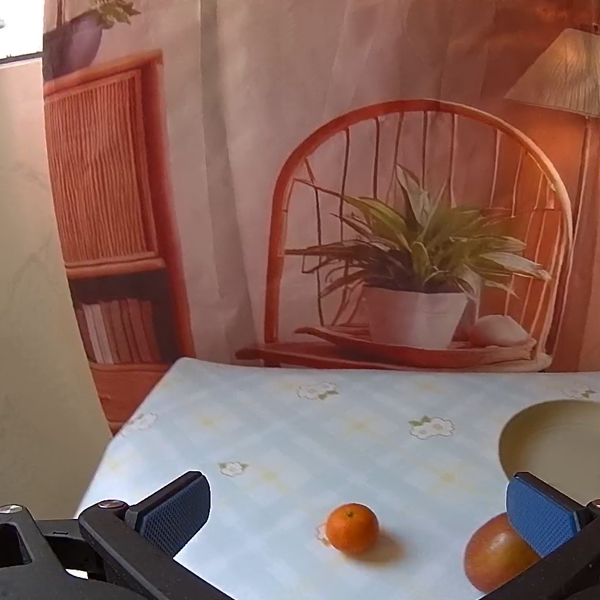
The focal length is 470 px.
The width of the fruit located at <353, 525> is 0.038 meters.
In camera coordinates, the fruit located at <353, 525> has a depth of 0.315 meters.
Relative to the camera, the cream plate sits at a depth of 0.409 meters.
